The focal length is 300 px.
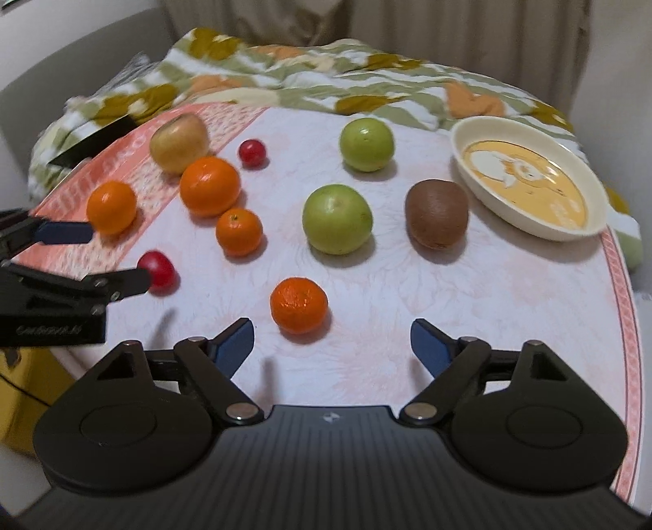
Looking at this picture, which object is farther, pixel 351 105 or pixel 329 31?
pixel 329 31

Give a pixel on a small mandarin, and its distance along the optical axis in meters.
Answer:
(298,304), 0.179 meters

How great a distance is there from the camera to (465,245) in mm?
237

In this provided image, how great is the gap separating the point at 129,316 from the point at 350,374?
0.177 m

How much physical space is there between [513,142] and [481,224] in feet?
0.560

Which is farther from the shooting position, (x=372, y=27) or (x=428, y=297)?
(x=372, y=27)

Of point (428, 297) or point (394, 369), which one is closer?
point (394, 369)

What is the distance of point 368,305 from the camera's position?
207mm

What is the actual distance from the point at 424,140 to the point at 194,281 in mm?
293

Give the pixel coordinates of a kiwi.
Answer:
(436,213)

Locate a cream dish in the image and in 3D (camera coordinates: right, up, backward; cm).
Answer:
(530, 179), at (22.8, 8.1, -28.6)

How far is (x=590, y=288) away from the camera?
0.656ft

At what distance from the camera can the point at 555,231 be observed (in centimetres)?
20.3

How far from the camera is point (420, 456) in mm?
43

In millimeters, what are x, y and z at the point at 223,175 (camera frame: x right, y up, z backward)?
(-91, 65, -245)

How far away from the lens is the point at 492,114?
76.5 cm

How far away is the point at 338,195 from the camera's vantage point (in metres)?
0.210

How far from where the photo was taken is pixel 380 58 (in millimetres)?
1048

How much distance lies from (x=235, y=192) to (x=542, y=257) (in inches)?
11.07

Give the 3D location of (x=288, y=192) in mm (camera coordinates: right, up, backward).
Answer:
(-39, 55, -284)
